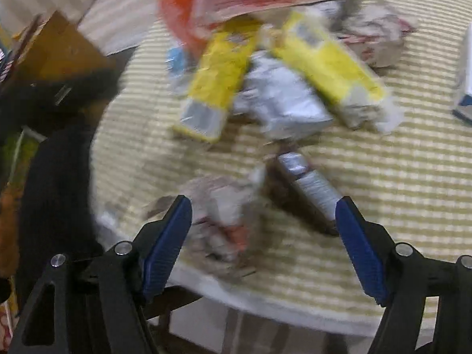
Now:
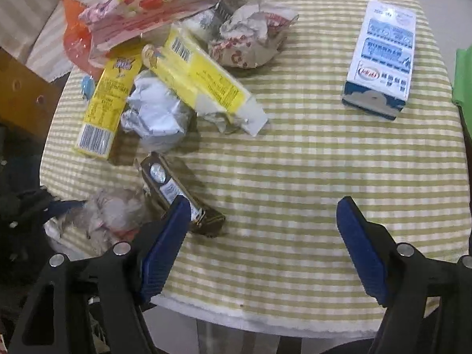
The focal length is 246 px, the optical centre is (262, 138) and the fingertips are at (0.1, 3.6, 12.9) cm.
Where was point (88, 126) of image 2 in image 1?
[194, 101]
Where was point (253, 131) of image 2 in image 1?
[386, 130]
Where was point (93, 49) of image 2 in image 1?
[202, 16]
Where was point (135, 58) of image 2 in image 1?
[249, 35]
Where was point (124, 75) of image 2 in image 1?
[239, 51]
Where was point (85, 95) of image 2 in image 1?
[172, 69]
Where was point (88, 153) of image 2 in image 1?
[187, 132]
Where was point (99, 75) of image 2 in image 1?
[201, 47]
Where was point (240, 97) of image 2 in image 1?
[378, 93]
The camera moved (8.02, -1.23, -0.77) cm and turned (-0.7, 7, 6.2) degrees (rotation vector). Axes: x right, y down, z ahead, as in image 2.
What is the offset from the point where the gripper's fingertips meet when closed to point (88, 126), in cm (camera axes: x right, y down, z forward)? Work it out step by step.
Same point in image 1: (194, 101)
Lens distortion: too large to triangulate
Depth by eye: about 17.5 cm
Right of the camera: about -15.3 cm
Down from the camera: about -1.0 cm
Offset = (right, down, depth) - fingertips = (-15.3, -1.0, 17.5) - (0.1, 3.6, 12.9) = (-15.4, -4.6, 4.6) cm
Would the fingertips close on that exact spot? no
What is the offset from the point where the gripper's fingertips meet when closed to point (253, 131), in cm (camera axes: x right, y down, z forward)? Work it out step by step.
Same point in image 1: (386, 130)
Lens distortion: too large to triangulate
Depth by eye: about 19.6 cm
Right of the camera = (x - centre x) * depth / focal length = (253 - 262) * 19.6 / 246 = -0.7 cm
Down from the camera = (y - centre y) * depth / focal length = (131 - 138) * 19.6 / 246 = -0.6 cm
Offset = (right, down, depth) - fingertips = (-0.7, -0.6, 19.6) - (0.1, 3.6, 12.9) = (-0.8, -4.2, 6.7) cm
Would the fingertips close on that exact spot? no
